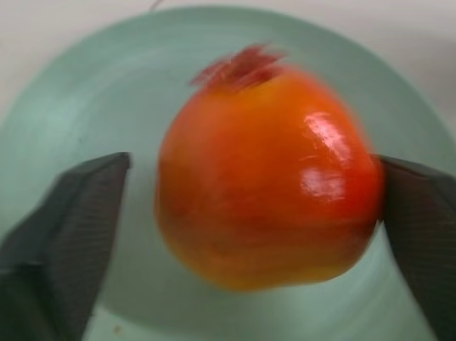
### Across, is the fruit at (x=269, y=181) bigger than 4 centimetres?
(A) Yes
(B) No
A

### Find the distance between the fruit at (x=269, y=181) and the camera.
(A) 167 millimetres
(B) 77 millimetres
B

